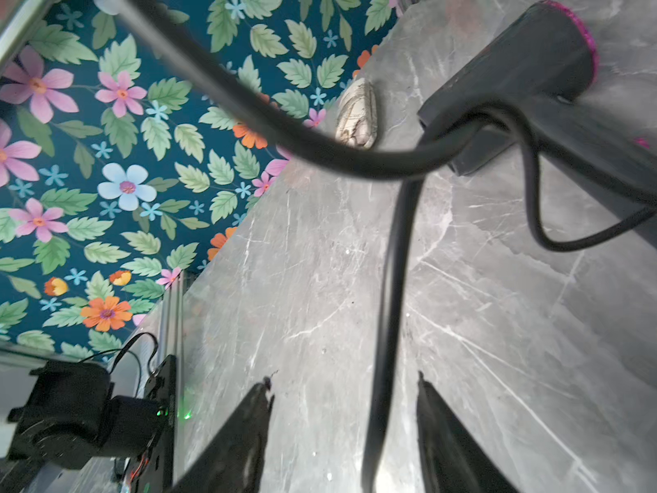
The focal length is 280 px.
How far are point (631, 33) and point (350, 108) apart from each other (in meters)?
0.281

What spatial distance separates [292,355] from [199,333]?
23.9 centimetres

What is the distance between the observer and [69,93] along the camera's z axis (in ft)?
1.447

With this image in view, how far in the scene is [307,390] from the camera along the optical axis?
0.885 feet

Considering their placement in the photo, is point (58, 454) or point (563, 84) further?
point (58, 454)

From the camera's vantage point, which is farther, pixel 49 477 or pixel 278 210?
pixel 49 477

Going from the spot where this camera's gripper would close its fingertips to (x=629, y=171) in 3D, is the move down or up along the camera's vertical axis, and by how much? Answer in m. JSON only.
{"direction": "up", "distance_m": 0.088}

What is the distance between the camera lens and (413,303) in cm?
23.8

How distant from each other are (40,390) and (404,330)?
0.392m

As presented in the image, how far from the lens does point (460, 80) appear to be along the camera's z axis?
224mm

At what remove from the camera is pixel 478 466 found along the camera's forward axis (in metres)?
0.062

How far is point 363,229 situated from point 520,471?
224 millimetres

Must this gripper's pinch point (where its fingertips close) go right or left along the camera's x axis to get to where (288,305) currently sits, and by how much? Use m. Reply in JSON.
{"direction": "left", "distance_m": 0.051}

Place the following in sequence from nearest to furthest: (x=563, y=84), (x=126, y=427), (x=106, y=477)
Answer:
1. (x=563, y=84)
2. (x=126, y=427)
3. (x=106, y=477)

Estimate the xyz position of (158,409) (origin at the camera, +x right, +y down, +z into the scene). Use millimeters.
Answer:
(-238, 213, 397)

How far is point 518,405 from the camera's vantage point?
0.540 feet

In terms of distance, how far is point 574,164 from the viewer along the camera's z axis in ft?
0.563

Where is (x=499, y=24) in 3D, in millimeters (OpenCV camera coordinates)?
(211, -255, 330)

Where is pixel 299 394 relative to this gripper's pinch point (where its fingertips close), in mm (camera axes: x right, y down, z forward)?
(-30, 86, 178)

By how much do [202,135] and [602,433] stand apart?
625 millimetres

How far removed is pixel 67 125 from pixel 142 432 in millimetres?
460

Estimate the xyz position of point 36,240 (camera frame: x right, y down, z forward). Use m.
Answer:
(-0.534, -0.010, 0.515)

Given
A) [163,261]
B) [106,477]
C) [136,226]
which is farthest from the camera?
[163,261]

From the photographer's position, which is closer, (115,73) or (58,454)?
(58,454)

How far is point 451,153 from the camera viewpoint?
59mm

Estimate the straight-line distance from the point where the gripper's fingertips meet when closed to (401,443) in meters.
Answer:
0.138

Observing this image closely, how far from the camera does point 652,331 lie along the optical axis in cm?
14.3
